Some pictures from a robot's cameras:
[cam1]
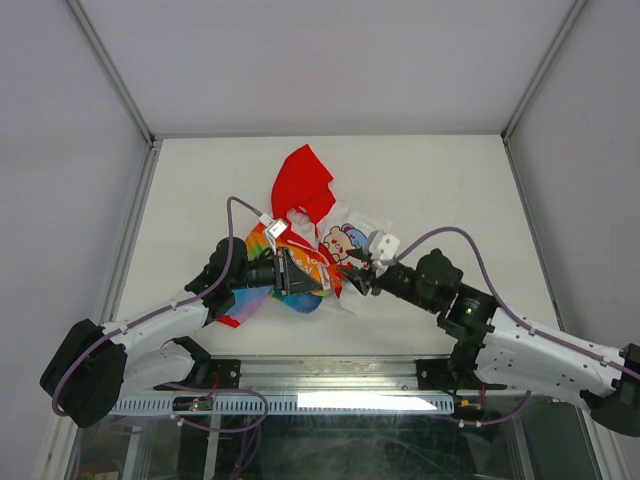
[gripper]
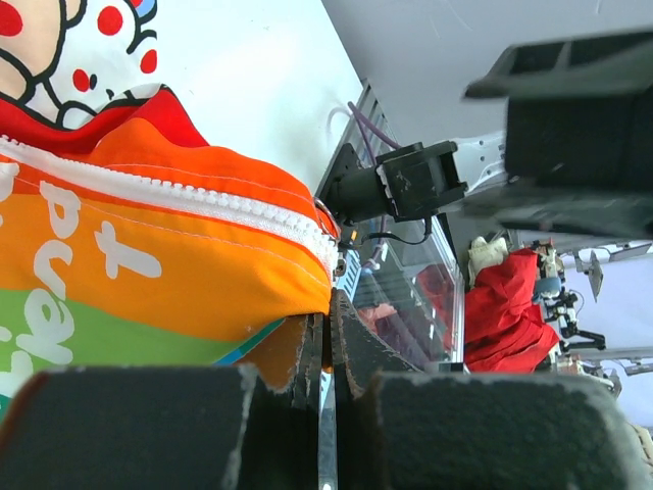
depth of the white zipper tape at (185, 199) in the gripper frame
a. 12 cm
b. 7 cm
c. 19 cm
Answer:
a
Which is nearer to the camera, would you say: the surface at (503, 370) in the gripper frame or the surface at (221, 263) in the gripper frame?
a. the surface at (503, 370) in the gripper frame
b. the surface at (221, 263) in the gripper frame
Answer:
b
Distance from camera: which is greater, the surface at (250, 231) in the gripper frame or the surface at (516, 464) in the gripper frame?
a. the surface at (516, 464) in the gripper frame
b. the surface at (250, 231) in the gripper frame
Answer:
b
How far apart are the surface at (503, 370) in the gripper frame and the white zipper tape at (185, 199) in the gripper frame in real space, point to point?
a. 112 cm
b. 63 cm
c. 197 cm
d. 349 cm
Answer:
a
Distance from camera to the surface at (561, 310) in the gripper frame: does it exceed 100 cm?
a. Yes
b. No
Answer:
a
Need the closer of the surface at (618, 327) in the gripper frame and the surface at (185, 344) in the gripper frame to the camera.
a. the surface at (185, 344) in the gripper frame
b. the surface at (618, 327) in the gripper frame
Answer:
a
